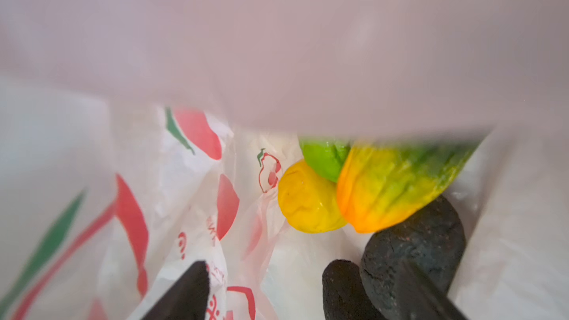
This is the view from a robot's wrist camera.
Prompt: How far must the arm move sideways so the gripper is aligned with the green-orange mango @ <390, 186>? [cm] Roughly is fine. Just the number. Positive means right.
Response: 5

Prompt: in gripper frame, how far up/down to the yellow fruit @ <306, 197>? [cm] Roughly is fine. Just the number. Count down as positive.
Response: 6

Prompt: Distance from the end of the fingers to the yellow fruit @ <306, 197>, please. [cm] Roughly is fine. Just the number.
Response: 13

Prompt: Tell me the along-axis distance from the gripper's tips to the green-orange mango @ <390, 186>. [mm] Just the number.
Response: 62

